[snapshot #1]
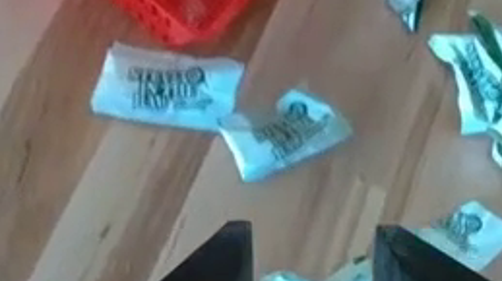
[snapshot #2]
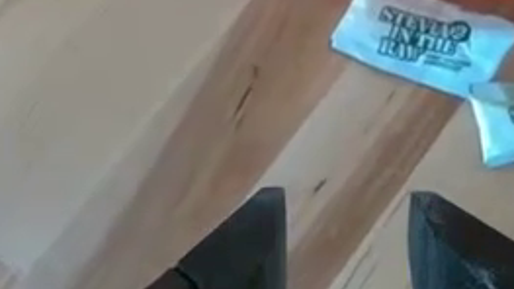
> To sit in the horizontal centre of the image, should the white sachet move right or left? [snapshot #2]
left
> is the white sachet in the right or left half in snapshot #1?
left
